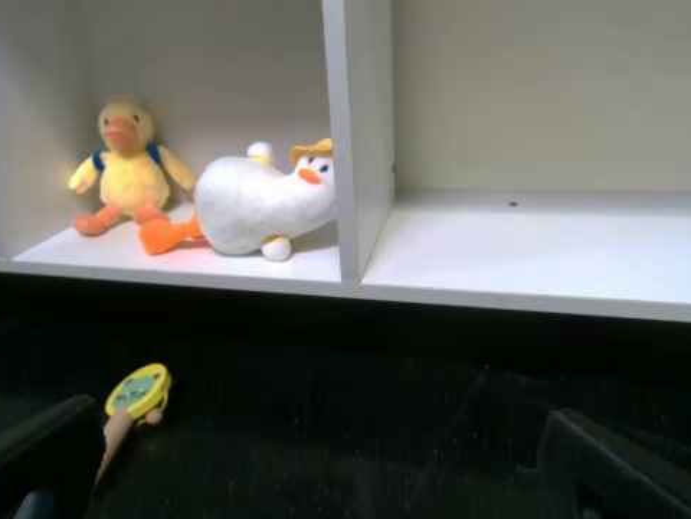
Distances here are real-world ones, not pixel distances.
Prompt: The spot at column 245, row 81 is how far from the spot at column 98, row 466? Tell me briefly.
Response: About 428 mm, straight-line.

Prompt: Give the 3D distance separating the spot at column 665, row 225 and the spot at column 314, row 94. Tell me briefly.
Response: About 319 mm.

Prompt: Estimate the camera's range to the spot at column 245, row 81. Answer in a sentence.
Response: The camera is 460 mm from the spot at column 245, row 81.

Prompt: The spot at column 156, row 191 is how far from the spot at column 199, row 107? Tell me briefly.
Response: My estimate is 99 mm.

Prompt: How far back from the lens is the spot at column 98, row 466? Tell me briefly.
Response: 94 mm.

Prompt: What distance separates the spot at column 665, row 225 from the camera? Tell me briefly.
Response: Depth: 378 mm.

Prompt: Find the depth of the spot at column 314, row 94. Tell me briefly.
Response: Estimated at 452 mm.

